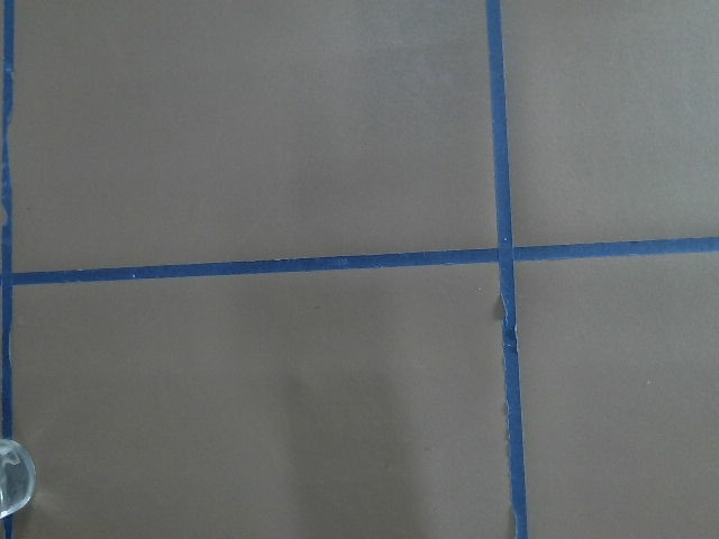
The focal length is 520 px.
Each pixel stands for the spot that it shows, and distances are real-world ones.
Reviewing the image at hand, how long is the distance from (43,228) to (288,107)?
226 millimetres

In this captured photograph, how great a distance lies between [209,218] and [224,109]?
8.7 cm

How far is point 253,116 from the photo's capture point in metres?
0.408

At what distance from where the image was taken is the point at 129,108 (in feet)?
1.383

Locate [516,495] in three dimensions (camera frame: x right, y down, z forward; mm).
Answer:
(111, 163, 370)

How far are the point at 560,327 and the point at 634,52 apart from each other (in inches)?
8.10

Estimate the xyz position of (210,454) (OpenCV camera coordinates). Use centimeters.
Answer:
(-11.6, 14.4, 40.0)

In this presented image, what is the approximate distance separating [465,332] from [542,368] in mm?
59

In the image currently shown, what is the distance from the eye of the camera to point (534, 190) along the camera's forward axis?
14.89 inches

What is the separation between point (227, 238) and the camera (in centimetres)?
40.6

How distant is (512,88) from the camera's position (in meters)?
0.383

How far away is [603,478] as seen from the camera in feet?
1.191

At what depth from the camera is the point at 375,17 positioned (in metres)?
0.399

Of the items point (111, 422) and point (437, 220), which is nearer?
point (437, 220)

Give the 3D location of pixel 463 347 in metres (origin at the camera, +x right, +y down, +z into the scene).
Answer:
(0.075, 0.058, 0.379)

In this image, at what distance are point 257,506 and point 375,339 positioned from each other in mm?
156

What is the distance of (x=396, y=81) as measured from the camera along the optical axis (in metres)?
0.394

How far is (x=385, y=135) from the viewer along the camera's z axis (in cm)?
39.4

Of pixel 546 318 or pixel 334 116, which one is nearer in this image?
pixel 546 318

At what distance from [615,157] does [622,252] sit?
0.068 m

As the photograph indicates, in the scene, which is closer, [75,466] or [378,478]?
[378,478]
